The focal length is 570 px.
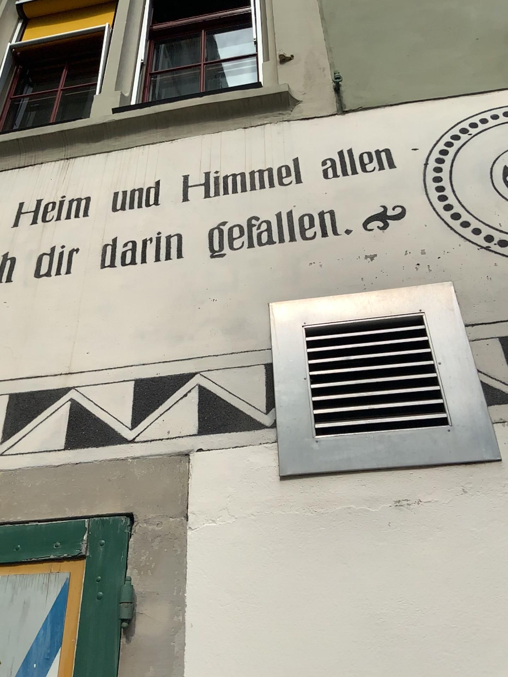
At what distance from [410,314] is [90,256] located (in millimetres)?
1133

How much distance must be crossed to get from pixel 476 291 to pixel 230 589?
109cm

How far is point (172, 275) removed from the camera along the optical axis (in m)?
1.92

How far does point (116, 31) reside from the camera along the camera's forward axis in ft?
9.41

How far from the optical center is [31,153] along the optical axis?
241 centimetres

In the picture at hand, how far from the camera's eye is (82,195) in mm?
2227

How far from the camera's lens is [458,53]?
2260mm

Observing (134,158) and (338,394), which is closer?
(338,394)

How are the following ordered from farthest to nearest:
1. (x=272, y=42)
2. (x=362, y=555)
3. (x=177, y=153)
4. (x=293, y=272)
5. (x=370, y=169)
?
(x=272, y=42), (x=177, y=153), (x=370, y=169), (x=293, y=272), (x=362, y=555)

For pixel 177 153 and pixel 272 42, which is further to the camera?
pixel 272 42

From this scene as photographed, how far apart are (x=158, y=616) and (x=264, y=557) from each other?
293 mm

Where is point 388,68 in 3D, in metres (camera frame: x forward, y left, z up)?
(2.29, -0.55, 1.06)

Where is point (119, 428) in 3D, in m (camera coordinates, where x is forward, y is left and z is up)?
(1.67, 0.40, -0.29)

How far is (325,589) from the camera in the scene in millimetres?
1338

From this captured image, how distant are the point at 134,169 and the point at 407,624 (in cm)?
183

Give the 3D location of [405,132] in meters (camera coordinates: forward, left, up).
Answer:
(2.09, -0.56, 0.74)

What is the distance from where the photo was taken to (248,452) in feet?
5.10

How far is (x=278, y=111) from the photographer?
2.28 metres

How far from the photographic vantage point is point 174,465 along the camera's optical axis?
158cm

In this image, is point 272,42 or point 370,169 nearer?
point 370,169

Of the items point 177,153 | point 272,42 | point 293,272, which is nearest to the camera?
point 293,272

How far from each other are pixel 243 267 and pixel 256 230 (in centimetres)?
16

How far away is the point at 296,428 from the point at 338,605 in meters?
0.44
